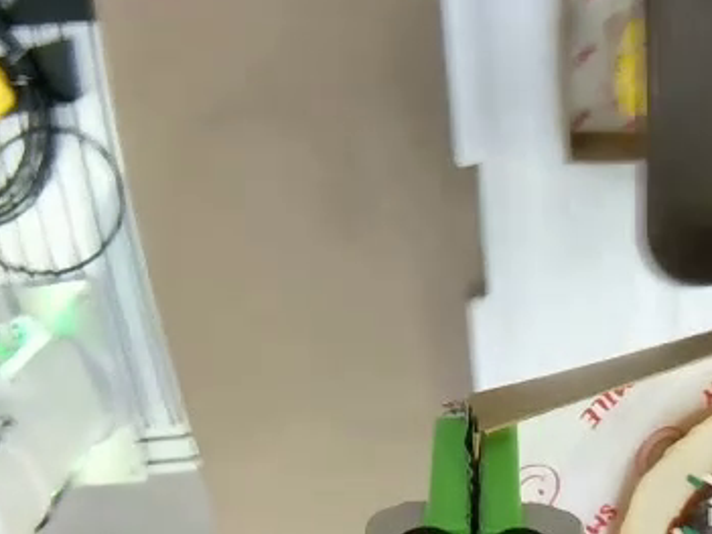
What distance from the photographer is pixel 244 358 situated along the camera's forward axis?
568mm

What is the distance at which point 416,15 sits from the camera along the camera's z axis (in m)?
0.472

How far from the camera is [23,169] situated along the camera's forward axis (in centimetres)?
65.9

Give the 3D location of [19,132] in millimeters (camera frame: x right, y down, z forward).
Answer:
(-323, -125, 645)

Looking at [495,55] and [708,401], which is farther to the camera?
[495,55]

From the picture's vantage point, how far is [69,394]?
0.683 m

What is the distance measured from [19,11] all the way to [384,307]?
1.394ft

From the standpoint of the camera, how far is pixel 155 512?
1.220 metres

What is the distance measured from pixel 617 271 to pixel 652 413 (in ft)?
1.265

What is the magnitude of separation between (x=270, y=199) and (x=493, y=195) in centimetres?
15.8

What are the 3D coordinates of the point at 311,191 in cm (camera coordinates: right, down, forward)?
(-3.2, -5.3, 52.0)

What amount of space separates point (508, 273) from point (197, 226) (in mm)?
229

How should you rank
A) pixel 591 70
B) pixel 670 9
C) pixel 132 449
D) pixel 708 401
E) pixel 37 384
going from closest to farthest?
pixel 708 401
pixel 670 9
pixel 591 70
pixel 37 384
pixel 132 449

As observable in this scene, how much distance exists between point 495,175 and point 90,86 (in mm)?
381

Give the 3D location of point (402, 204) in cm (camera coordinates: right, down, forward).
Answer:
(3.3, -4.5, 52.1)

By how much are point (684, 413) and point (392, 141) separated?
14.33 inches

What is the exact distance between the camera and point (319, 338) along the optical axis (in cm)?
56.1

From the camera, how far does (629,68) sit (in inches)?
17.83

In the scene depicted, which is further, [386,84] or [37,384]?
[37,384]

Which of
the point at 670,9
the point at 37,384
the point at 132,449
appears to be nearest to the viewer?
the point at 670,9

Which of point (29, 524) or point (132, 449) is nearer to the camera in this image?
point (29, 524)

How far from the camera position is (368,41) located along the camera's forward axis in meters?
0.480

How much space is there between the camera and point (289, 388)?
57.8cm
